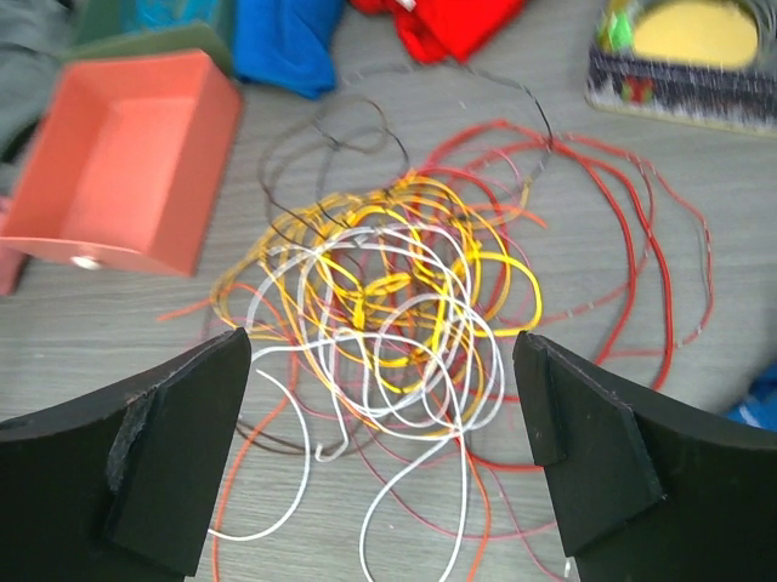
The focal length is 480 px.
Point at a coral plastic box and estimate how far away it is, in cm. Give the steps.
Pixel: (117, 187)
Opposite edges: (93, 268), (154, 57)
Span in the image = √((154 − 93)² + (268 − 57)²) = 220 px
True span ≈ 20.7 cm
Depth = focal length × true span / span in the image = 480 × 20.7 / 220 = 45.2 cm
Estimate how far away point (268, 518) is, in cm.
34.1
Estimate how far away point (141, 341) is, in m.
0.42
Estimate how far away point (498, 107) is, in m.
0.39
